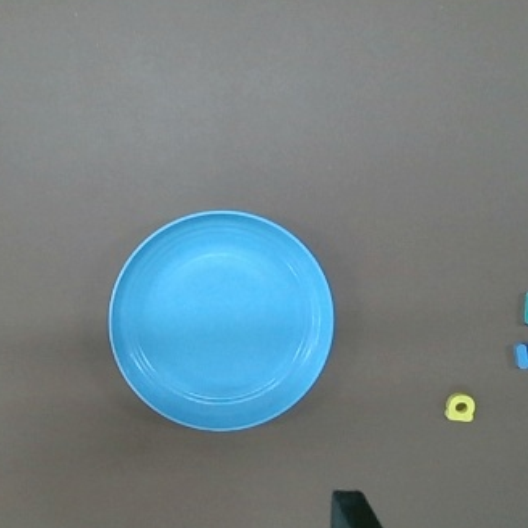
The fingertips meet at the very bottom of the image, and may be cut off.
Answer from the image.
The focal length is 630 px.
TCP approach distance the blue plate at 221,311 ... 15.8 in.
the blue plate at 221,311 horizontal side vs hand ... Right.
